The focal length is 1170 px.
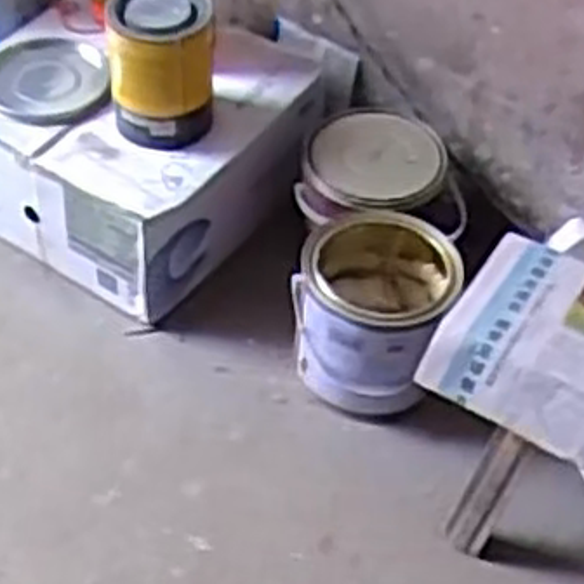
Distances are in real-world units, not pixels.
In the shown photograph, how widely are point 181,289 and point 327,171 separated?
20.8cm

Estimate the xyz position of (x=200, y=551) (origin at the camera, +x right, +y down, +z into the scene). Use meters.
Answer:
(-0.085, 0.243, 1.092)

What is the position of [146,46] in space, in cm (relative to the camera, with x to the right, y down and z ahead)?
(-13.6, -23.0, 109.7)

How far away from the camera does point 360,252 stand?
1.23 metres

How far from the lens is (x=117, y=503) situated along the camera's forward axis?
3.690 feet

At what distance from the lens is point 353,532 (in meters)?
1.12

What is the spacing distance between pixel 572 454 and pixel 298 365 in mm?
343

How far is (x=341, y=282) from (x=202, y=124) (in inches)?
8.79

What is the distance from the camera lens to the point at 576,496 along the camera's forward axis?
3.812ft

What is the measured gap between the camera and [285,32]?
4.325 feet

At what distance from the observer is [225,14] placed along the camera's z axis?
138.3 centimetres

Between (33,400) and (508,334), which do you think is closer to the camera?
(508,334)

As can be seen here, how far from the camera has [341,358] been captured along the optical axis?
3.794 ft

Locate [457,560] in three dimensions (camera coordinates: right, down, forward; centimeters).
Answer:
(15.6, 25.3, 111.1)

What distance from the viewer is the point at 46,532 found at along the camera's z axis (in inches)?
43.18

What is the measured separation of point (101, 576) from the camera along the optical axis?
3.499 feet

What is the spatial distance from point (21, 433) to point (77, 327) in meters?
0.14

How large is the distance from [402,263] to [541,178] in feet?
0.64

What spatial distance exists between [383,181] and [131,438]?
368 mm

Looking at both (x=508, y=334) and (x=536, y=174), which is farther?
(x=536, y=174)
